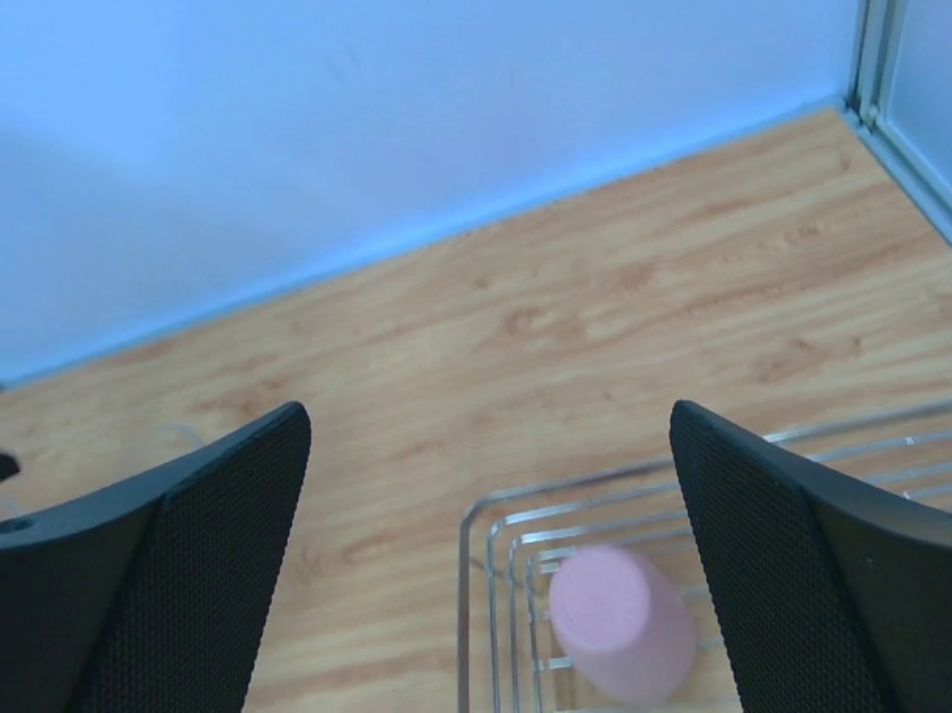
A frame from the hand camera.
- Does a leftward nudge carry the pink cup toward the centre or away from the centre of the image?
= toward the centre
- From the camera's view, if a tape measure were pulled out from the pink cup to reach the gripper, which way would it extend, left or right?
= left
